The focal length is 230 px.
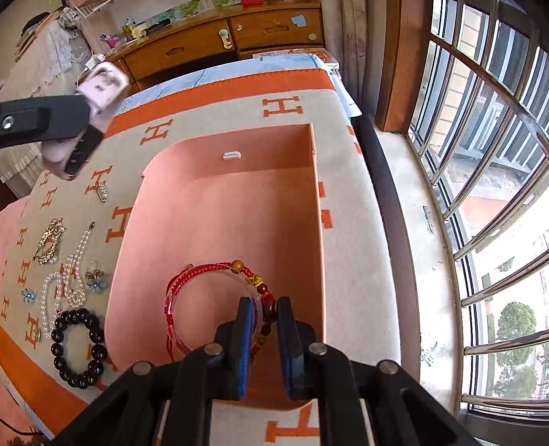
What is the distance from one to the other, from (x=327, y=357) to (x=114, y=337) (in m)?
0.124

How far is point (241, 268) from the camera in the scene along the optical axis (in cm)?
14.5

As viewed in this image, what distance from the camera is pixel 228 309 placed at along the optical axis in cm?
14.5

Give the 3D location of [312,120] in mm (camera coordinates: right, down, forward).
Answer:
(42, -114, 237)

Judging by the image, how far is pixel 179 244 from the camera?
17.7 centimetres

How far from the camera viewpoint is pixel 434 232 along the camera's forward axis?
0.515m

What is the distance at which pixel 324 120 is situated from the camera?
9.20 inches

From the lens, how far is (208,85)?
12.82 inches

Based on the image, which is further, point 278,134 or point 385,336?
point 278,134

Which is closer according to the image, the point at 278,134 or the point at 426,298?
the point at 278,134

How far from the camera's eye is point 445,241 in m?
0.490

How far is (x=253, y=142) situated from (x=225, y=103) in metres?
0.154

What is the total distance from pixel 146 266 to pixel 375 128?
2.769ft

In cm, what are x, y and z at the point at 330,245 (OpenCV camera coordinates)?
(4.0, 1.5, 16.1)

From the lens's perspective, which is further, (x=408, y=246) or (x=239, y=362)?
(x=408, y=246)

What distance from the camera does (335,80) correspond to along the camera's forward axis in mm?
418

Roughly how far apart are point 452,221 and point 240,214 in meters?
0.596

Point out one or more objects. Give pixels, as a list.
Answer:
- red bracelet (221, 282)
